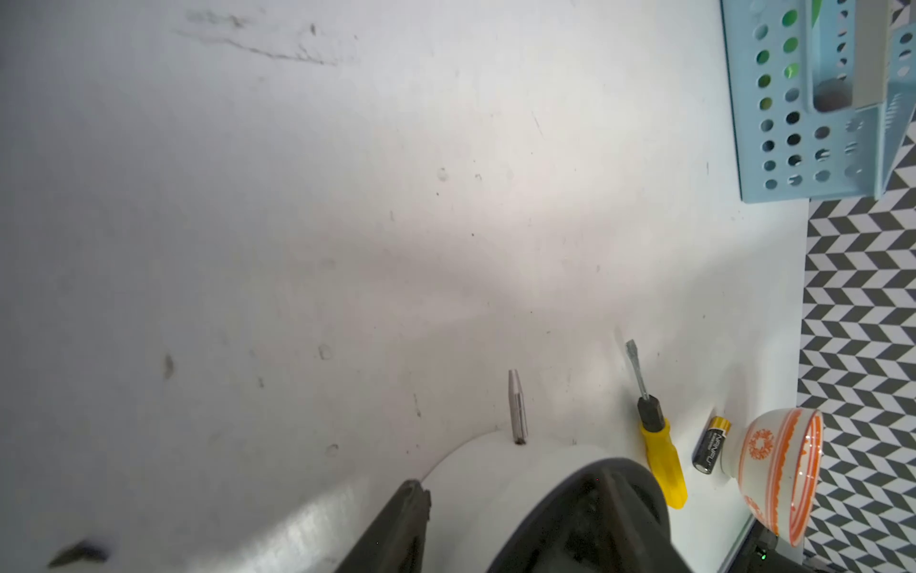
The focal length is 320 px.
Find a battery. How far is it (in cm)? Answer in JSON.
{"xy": [713, 445], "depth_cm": 28.9}
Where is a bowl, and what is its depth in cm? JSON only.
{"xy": [777, 466], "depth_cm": 25.0}
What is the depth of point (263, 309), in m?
0.10
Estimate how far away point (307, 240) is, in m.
0.10
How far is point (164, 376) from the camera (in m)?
0.08
